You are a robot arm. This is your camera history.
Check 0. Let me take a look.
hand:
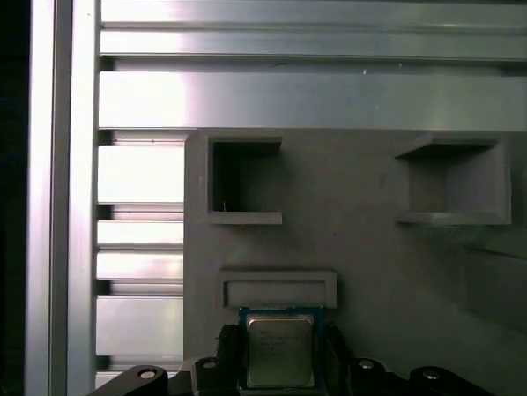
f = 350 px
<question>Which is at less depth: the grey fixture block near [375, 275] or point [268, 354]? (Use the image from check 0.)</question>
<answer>Point [268, 354].</answer>
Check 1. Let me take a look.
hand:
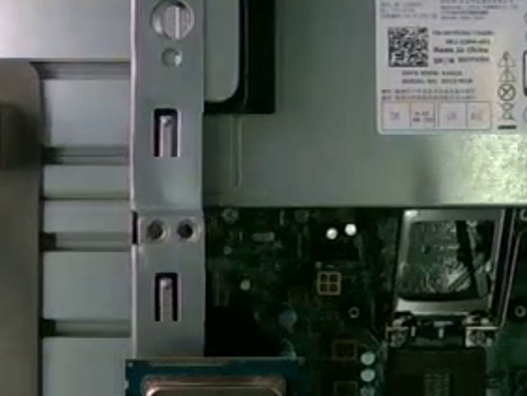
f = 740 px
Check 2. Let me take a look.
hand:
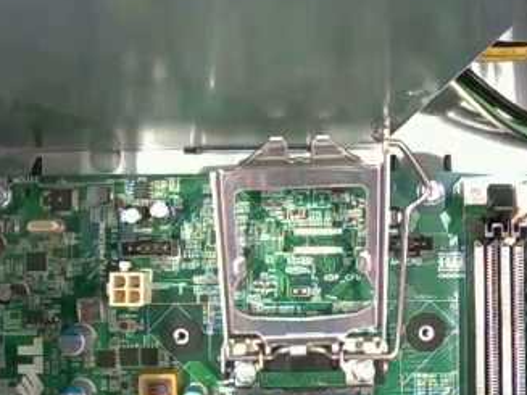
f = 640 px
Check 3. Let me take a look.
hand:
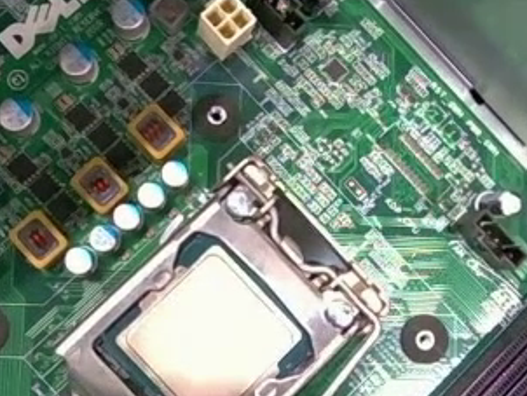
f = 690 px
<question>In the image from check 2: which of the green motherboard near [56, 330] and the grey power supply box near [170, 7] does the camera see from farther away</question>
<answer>The green motherboard.</answer>
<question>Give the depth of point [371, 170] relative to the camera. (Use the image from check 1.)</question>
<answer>About 19.2 centimetres.</answer>
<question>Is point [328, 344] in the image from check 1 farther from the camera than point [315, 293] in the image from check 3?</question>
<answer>Yes.</answer>
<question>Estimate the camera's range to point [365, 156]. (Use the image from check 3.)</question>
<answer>About 17.6 centimetres.</answer>
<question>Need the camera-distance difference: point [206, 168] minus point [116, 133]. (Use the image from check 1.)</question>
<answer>About -15.3 centimetres.</answer>
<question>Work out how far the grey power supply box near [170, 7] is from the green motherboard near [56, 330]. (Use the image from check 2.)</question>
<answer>About 13.8 centimetres.</answer>
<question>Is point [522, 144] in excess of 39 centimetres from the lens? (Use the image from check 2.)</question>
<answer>No.</answer>
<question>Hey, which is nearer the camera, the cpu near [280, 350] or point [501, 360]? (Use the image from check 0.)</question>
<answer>The cpu near [280, 350].</answer>
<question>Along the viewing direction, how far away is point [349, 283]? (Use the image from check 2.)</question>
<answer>About 19.6 centimetres.</answer>
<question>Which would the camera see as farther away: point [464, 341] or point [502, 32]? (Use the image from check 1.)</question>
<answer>Point [464, 341].</answer>
